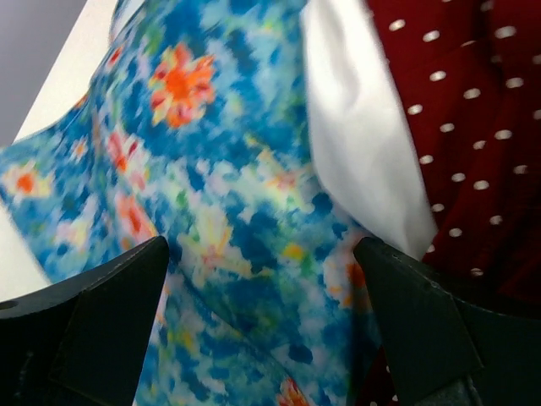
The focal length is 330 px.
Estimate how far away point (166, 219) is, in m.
0.151
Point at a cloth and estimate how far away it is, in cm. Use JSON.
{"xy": [363, 151], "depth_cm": 11.0}
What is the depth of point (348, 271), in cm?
12.4
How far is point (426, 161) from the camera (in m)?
0.104
